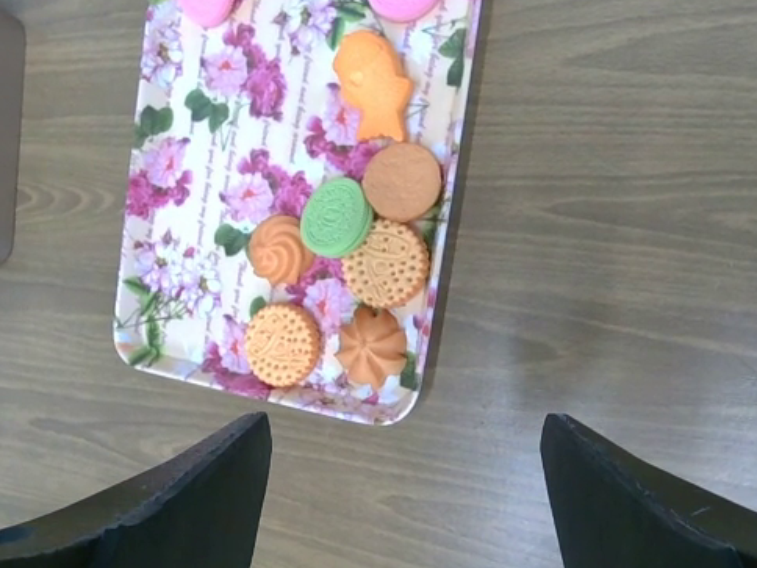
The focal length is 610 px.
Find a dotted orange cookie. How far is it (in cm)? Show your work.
Position in the image: (388, 268)
Edges: (359, 300), (418, 235)
Span in pixels = sqrt((418 - 359)^2 + (300 - 235)^2) = 88 px
Actual span ≈ 4.7 cm
Depth = focal length * actual span / span in pixels = 610 * 4.7 / 88 = 32.6 cm
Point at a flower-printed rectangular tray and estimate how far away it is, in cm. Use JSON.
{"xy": [246, 124], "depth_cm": 36.4}
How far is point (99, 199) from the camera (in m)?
0.415
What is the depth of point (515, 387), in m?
0.318
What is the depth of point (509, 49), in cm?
31.0
